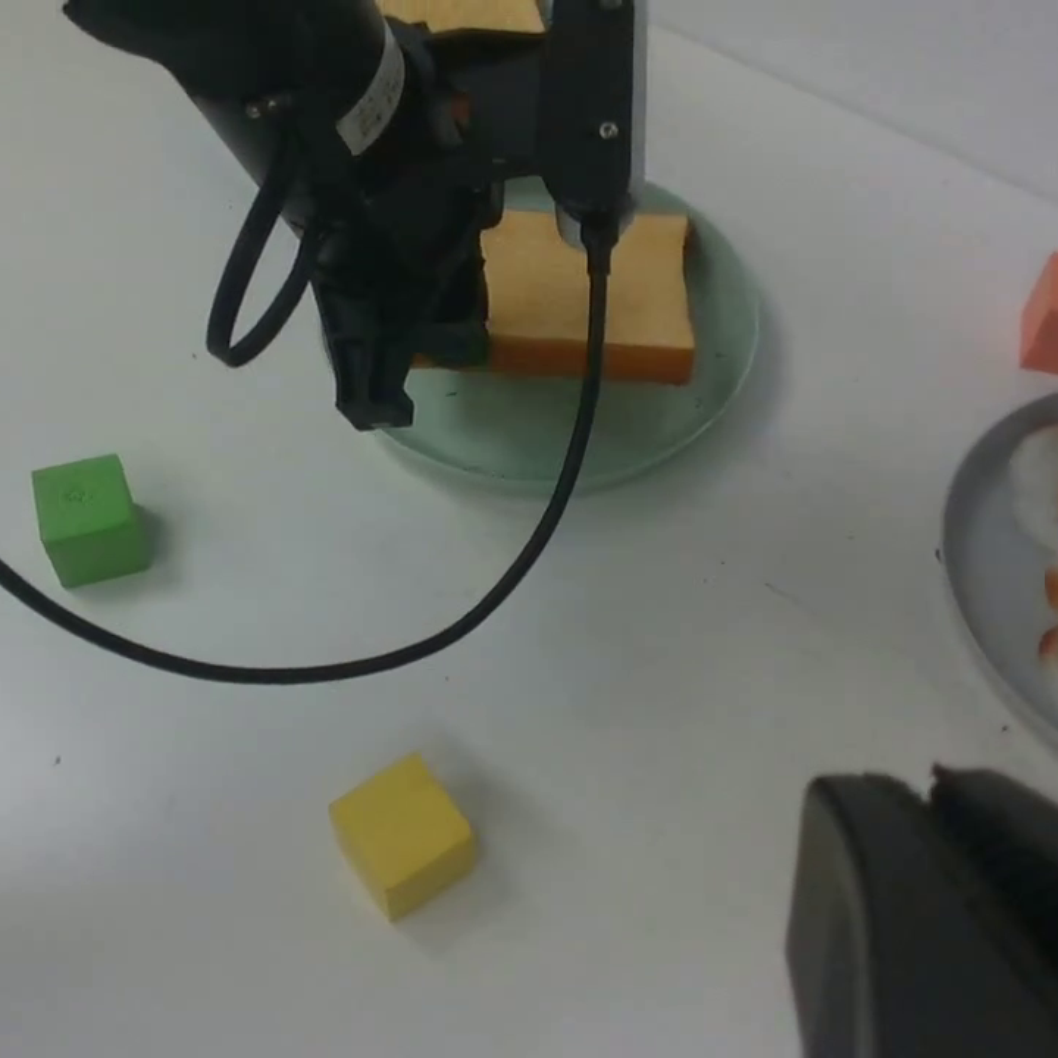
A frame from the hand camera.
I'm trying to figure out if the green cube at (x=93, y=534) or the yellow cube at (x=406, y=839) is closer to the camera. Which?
the yellow cube
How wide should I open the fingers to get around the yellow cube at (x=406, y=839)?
about 3.9 cm
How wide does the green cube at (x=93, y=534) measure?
about 3.7 cm
